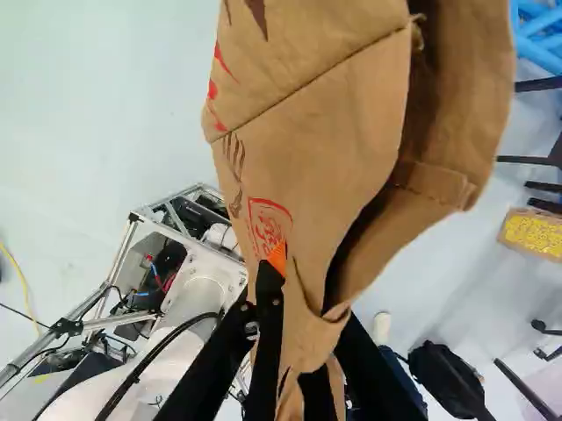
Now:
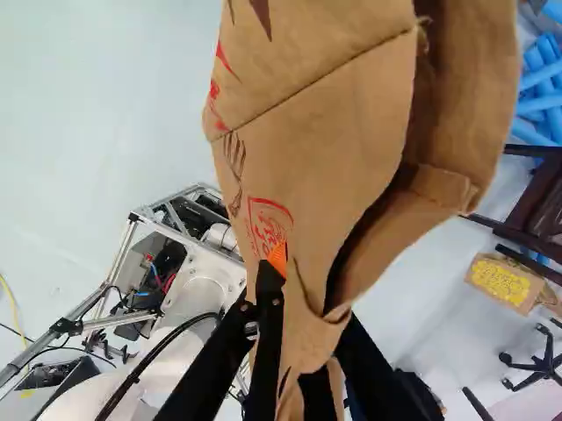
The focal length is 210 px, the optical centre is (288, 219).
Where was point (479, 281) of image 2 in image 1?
[514, 238]
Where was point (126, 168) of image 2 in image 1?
[140, 128]
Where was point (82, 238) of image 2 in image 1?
[96, 207]
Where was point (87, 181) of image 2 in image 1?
[99, 144]
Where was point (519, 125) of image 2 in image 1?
[550, 61]
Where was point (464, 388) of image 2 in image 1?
[495, 360]
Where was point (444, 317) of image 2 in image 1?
[476, 281]
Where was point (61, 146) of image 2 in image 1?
[72, 107]
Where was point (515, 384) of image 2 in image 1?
[548, 353]
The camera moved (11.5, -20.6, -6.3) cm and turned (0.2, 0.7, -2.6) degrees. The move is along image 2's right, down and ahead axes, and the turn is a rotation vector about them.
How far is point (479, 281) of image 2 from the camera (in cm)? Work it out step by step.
In image 1: (514, 238)
Lens distortion: too large to triangulate
Depth ≈ 124.5 cm
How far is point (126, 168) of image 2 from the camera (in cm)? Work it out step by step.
In image 1: (140, 128)
Lens distortion: small
With the camera's turn undone = (140, 128) rotated by (-0.2, -0.7, 2.6) degrees = (141, 121)
Shift in y = 121 - 168 = -47 px
Pixels from centre = 121 - 219 = -98 px
Depth = (focal length * move down - pixels from centre * move ahead) / shift = (210 * (-20.6) - (-98) * (-6.3)) / (-47) = (-4326 - 617.4) / (-47) = -4943.4 / (-47) = 105.2 cm
